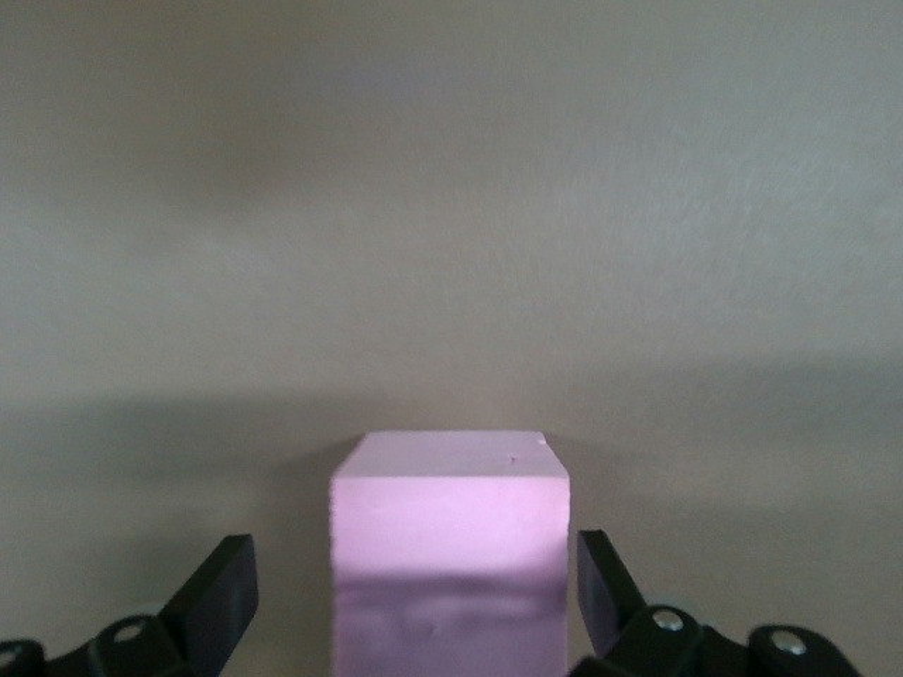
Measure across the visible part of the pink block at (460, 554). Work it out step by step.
Actual span ≈ 5.8 cm
Endpoints: (332, 554), (566, 554)
Apparent span = 566 − 332 = 234 px
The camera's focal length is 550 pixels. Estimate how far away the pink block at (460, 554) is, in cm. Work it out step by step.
Distance = focal length × actual span / apparent span = 550 × 5.8 / 234 = 13.6 cm
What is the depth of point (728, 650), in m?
0.102
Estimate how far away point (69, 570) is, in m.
0.205
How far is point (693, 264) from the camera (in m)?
0.194
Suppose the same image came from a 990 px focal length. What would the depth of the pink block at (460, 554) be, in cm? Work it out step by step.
Distance = focal length × actual span / apparent span = 990 × 5.8 / 234 = 24.5 cm
